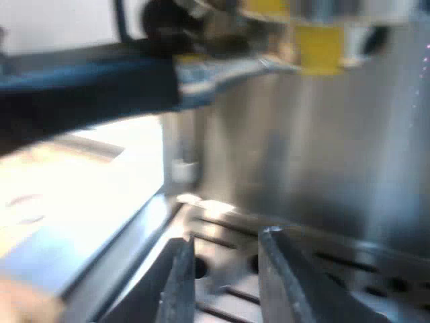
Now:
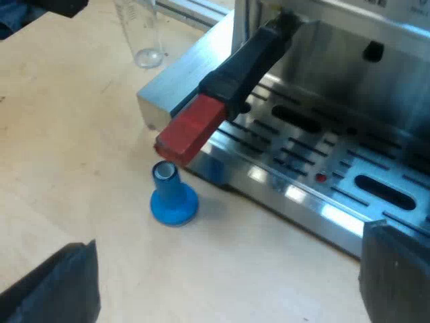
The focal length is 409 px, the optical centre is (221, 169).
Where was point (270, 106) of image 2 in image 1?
[240, 261]
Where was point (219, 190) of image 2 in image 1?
out of view
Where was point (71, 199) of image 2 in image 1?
out of view
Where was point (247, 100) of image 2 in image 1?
[197, 255]
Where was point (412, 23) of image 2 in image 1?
out of view
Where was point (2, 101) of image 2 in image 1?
out of view
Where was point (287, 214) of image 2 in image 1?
out of view
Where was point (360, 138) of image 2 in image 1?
[415, 301]
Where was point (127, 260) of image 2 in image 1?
out of view
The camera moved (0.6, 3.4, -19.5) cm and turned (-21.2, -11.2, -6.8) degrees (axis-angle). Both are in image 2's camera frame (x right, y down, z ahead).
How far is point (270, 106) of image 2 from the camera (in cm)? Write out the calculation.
Match in image 1: (240, 261)
Lens distortion: small
Without the rotation = (240, 261) rotated by (21.2, 11.2, 6.8) degrees = (320, 114)
Shift in x = 320 - 270 = 50 px
Pixels from centre = 320 - 221 = 99 px
Depth = (focal length · move right - pixels from centre · move ahead) / shift = (409 · 0.6 - 99 · (-19.5)) / 50 = (245.4 - (-1930.5)) / 50 = 2175.9 / 50 = 43.5 cm
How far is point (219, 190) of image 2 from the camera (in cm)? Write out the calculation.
Match in image 1: out of view, so can't triangulate
Depth ≈ 44.6 cm
